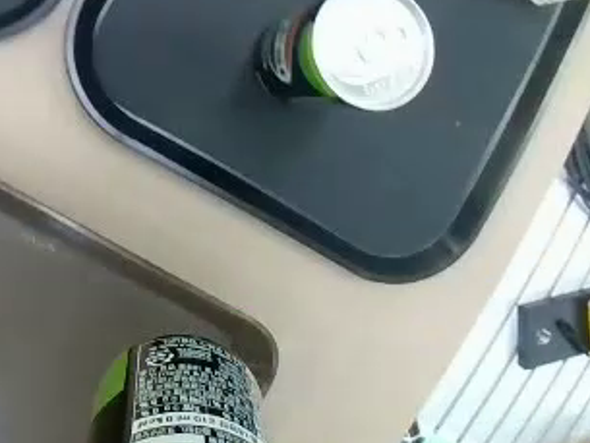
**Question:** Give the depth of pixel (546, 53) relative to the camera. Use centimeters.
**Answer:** 42.5 centimeters

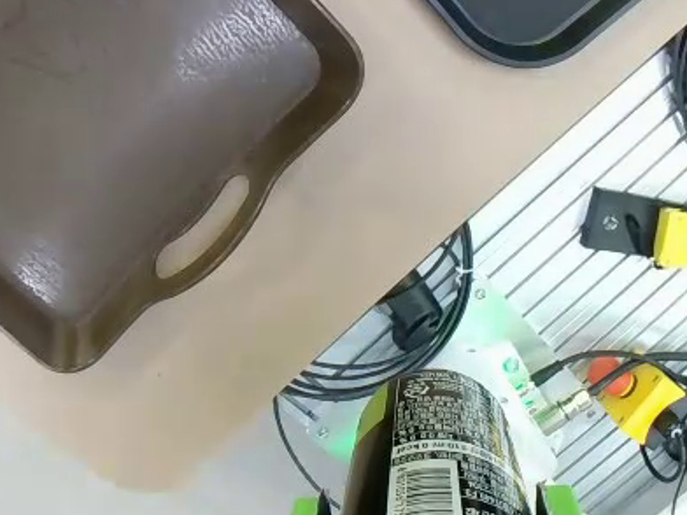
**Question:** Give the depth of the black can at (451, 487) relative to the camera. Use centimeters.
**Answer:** 13.4 centimeters

